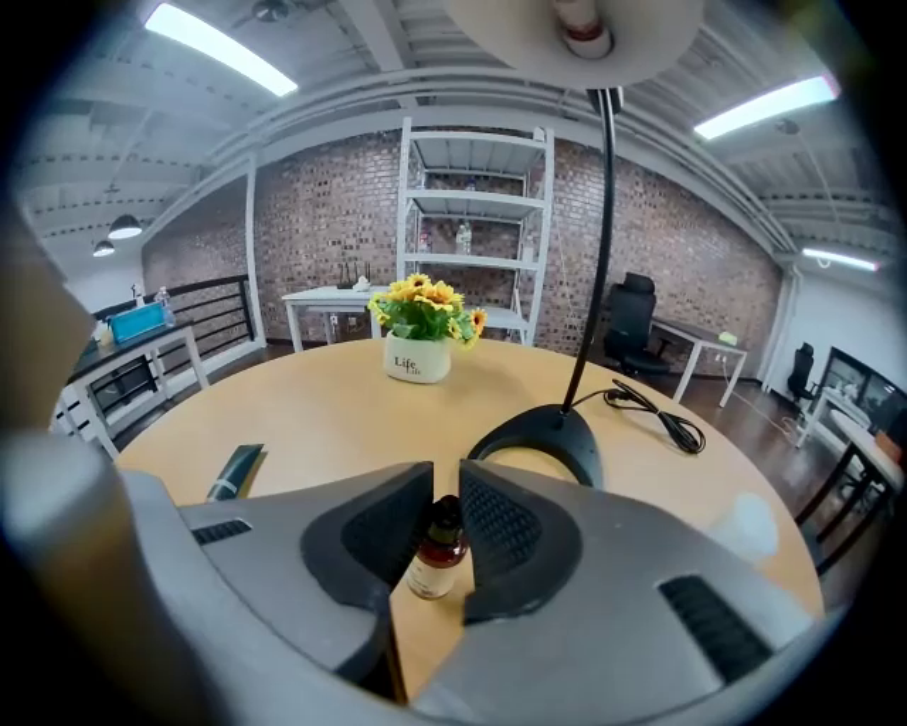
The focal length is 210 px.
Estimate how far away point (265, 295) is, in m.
2.270
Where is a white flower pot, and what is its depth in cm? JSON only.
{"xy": [417, 362], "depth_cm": 36.1}
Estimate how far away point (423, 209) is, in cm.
160.9
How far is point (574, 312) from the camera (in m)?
2.026
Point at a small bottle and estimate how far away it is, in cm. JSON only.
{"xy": [442, 550], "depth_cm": 9.4}
